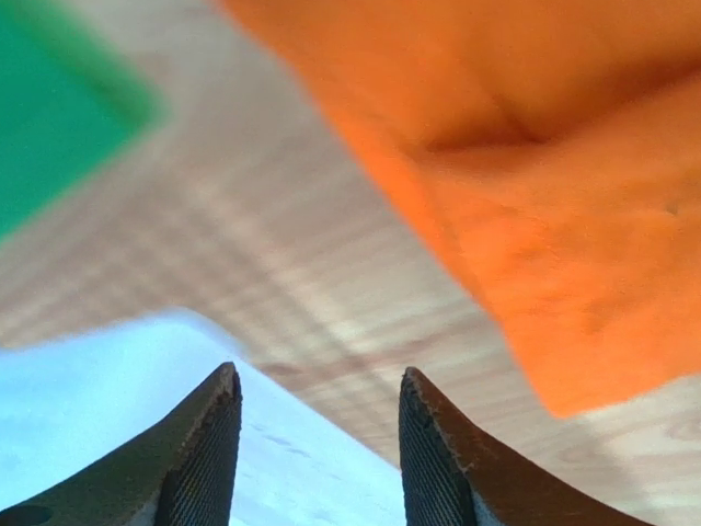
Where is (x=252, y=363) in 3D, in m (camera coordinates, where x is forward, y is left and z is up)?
(0.273, 0.038, -0.039)

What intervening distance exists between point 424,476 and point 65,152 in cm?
15.4

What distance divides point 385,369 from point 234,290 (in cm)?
6.2

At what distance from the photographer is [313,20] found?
0.531 ft

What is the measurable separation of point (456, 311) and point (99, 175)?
4.65 inches

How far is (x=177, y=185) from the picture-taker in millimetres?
210

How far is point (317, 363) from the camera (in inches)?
10.37

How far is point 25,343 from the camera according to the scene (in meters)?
0.297

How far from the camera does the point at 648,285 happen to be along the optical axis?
203 mm

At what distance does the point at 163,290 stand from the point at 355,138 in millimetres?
102

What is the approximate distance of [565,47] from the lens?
6.13 inches

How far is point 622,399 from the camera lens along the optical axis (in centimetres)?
24.3

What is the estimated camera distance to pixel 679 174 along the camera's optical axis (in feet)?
0.571

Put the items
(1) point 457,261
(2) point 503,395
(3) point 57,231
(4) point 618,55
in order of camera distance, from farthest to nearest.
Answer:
(2) point 503,395, (3) point 57,231, (1) point 457,261, (4) point 618,55

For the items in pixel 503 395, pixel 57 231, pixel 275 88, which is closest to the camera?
pixel 275 88

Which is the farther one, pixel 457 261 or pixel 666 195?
pixel 457 261

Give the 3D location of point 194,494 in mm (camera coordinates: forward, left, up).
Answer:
(90, 20, -30)

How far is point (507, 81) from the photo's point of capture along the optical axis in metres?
0.164

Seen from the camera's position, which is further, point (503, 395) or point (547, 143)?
point (503, 395)

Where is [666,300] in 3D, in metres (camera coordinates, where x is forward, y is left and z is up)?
(0.207, -0.090, -0.011)

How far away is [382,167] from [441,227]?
26 mm

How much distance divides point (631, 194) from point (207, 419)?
12.5cm
